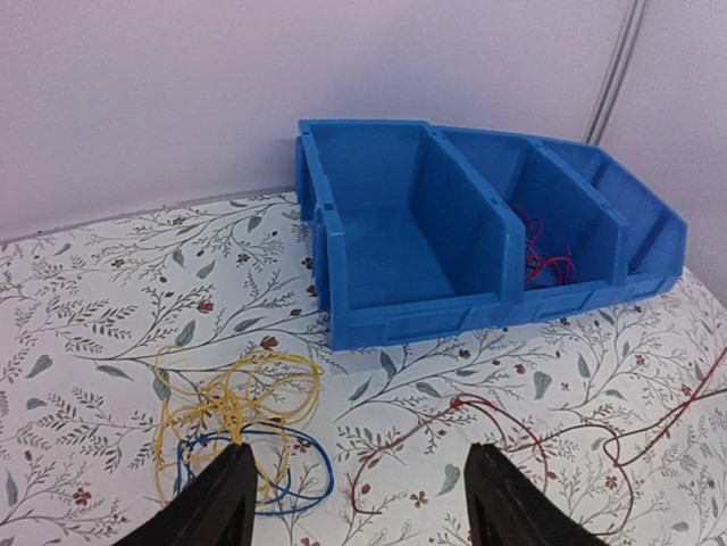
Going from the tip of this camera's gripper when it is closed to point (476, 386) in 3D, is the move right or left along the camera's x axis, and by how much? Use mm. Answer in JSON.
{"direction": "right", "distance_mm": 100}

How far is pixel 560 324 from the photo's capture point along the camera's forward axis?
1.233ft

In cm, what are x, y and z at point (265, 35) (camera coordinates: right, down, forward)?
(-10.8, -26.3, 37.7)

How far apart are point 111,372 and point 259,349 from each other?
13.3cm

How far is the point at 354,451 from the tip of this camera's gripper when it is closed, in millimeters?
185

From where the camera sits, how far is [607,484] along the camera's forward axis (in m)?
0.245

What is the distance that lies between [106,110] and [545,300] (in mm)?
507

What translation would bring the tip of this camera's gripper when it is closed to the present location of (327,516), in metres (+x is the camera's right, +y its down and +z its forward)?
(-0.022, 0.114, 0.128)

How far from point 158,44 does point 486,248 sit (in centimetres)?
39.8

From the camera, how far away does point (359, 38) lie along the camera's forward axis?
16.51 inches

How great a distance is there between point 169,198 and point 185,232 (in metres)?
0.090

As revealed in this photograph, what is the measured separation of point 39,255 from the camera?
35.4 cm

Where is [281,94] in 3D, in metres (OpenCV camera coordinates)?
(-0.097, -0.211, 0.436)

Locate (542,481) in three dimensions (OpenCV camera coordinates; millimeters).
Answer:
(143, 167, 248)

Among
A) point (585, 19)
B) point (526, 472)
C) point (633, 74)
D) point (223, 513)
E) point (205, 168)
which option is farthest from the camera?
point (633, 74)

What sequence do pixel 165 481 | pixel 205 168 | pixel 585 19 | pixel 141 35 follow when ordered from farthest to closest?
pixel 585 19 > pixel 205 168 > pixel 141 35 > pixel 165 481

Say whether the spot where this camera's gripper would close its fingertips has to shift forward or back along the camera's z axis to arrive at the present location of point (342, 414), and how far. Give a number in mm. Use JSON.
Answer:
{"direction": "forward", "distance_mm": 188}

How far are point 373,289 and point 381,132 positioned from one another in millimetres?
178

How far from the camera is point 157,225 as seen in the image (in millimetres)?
417

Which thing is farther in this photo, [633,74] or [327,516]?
[633,74]

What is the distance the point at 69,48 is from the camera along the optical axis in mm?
289

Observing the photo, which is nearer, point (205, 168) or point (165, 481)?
point (165, 481)

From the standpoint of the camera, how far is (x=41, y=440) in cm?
21.4

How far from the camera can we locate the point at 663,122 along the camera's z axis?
534mm

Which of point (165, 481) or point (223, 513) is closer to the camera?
point (223, 513)

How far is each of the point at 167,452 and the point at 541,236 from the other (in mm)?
464

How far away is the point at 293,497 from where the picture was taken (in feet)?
0.752
